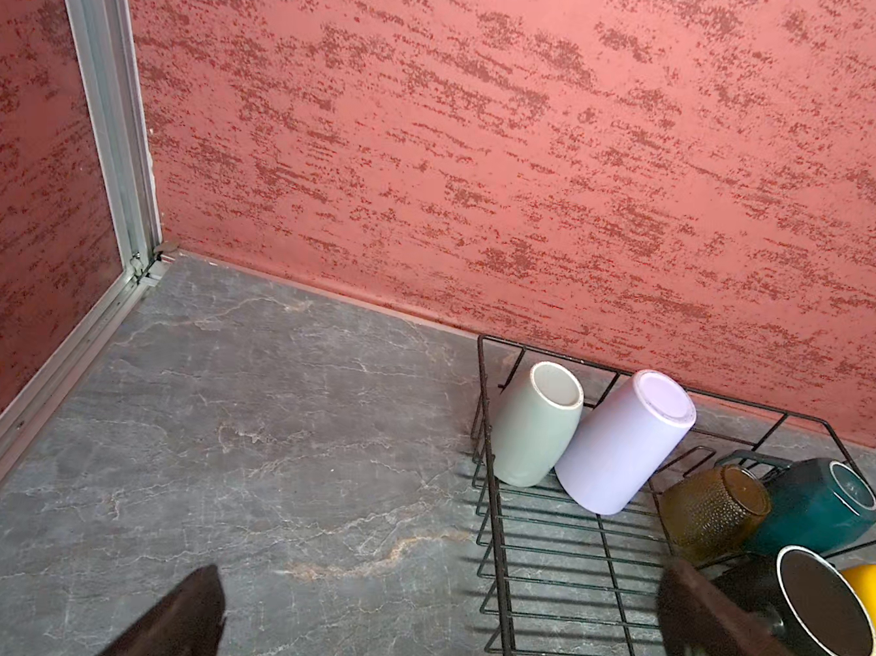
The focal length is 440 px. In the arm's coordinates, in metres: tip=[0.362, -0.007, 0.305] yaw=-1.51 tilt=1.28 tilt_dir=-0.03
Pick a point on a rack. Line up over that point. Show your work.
Rack: at (572, 564)
Spot straight below the gripper: below the image
Offset right in the image ~ 0.232 m
Offset up in the image ~ 0.132 m
Image right, in the arm's axes = (cos(yaw), sin(yaw)) = (cos(-1.51), sin(-1.51)) = (0.061, -0.998)
Image up, in the arm's axes = (-sin(yaw), cos(yaw)) = (0.998, 0.061)
Move = offset right * image right + offset up * image up = 0.232 * (0.061, -0.998) + 0.132 * (0.998, 0.061) = (0.146, -0.223) m
Goal = tip + move = (0.362, -0.007) + (0.146, -0.223) = (0.508, -0.230) m
Length of the move = sqrt(0.146**2 + (-0.223)**2) = 0.267 m
Already lined up (within 0.02 m)? 0.267 >= 0.02, so no
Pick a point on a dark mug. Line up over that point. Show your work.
Dark mug: at (790, 589)
Spot straight below the gripper: below the image
Offset right in the image ~ 0.342 m
Offset up in the image ~ 0.083 m
Image right, in the arm's axes = (cos(yaw), sin(yaw)) = (cos(-1.51), sin(-1.51)) = (0.061, -0.998)
Image up, in the arm's axes = (-sin(yaw), cos(yaw)) = (0.998, 0.061)
Move = offset right * image right + offset up * image up = 0.342 * (0.061, -0.998) + 0.083 * (0.998, 0.061) = (0.104, -0.336) m
Goal = tip + move = (0.362, -0.007) + (0.104, -0.336) = (0.466, -0.343) m
Length of the move = sqrt(0.104**2 + (-0.336)**2) = 0.352 m
Already lined up (within 0.02 m)? 0.352 >= 0.02, so no
